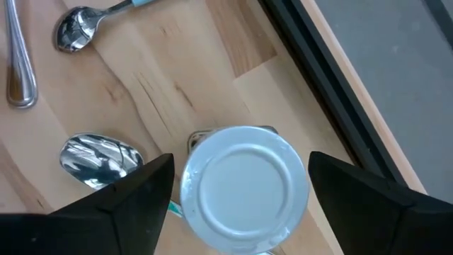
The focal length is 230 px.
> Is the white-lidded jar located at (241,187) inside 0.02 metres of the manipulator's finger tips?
nope
